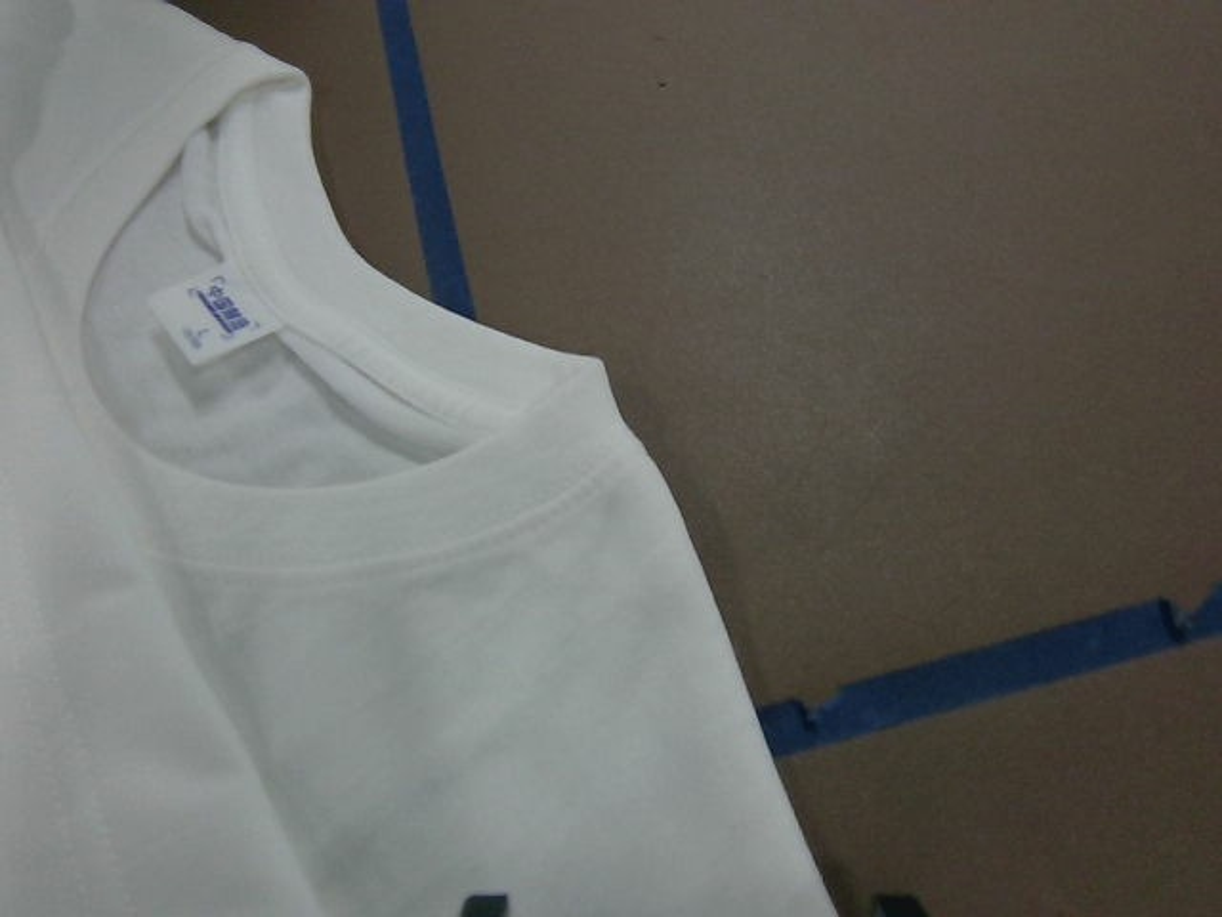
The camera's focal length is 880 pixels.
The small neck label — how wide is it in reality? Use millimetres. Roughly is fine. approximately 23 millimeters
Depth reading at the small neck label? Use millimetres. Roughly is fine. approximately 232 millimeters
